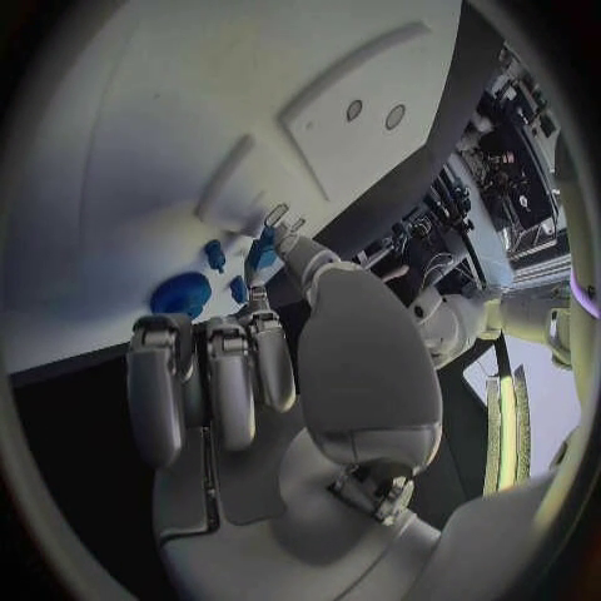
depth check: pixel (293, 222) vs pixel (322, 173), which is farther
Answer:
Pixel (293, 222) is farther.
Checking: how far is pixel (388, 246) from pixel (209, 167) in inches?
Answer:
About 62.6 inches.
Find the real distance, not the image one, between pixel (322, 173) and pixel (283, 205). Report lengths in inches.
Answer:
Approximately 1.5 inches.
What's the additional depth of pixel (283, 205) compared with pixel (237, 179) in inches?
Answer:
1.8 inches more distance.
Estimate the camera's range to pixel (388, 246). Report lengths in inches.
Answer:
I'd say 53.1 inches.
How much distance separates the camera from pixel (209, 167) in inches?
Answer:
The depth is 2.8 inches.
